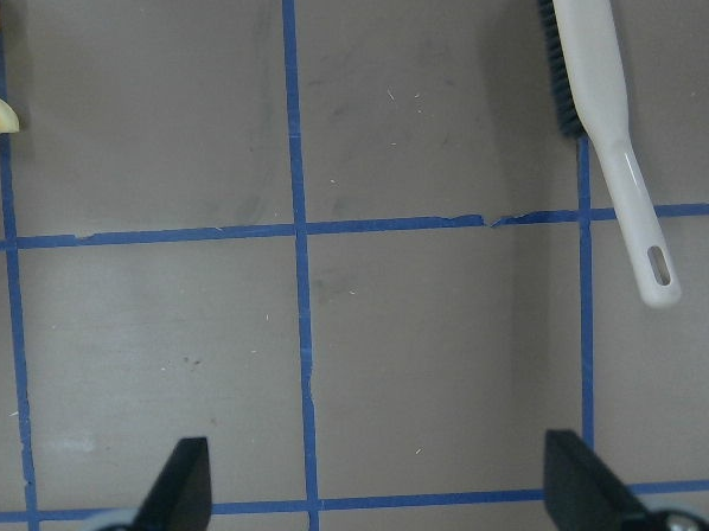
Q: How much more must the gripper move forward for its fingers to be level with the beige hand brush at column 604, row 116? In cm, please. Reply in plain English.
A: The fingertips would draw even with the beige hand brush at column 604, row 116 after a forward move of 25.4 cm.
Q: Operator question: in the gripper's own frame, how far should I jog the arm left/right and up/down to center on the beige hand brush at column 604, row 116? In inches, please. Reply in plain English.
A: To line the gripper up with the beige hand brush at column 604, row 116 in its own frame, it should move 7.2 in to the right and 5.0 in up.
